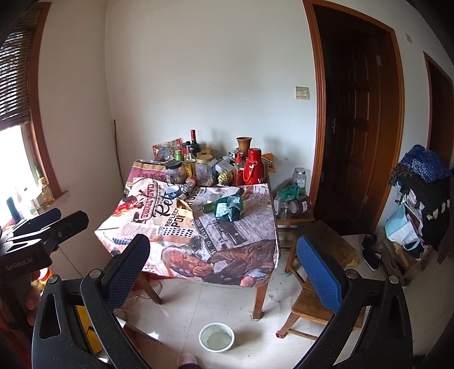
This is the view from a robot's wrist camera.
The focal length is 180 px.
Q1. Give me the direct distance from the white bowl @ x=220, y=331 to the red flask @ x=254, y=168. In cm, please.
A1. 95.0 centimeters

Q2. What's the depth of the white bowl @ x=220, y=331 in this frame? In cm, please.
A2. 77.4 centimeters

